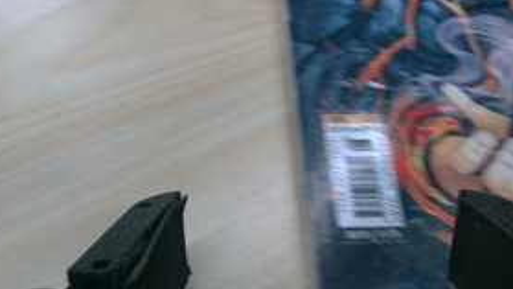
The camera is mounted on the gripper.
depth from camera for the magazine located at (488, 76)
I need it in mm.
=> Approximately 151 mm.
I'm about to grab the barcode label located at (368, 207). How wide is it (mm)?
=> Best guess: 22 mm.
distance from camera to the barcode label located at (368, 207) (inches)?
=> 5.0 in or so.
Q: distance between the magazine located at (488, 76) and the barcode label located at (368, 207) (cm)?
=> Straight line: 7.4 cm.
